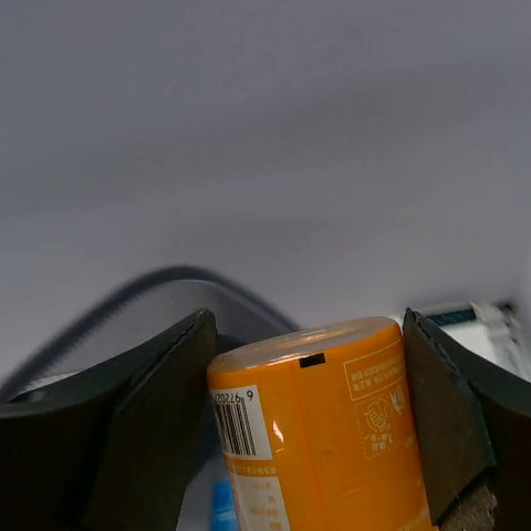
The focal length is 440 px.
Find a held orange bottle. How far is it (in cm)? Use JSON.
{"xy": [318, 443], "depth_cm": 10.4}
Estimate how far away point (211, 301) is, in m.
0.407
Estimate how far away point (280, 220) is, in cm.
52.0
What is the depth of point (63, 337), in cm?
37.6
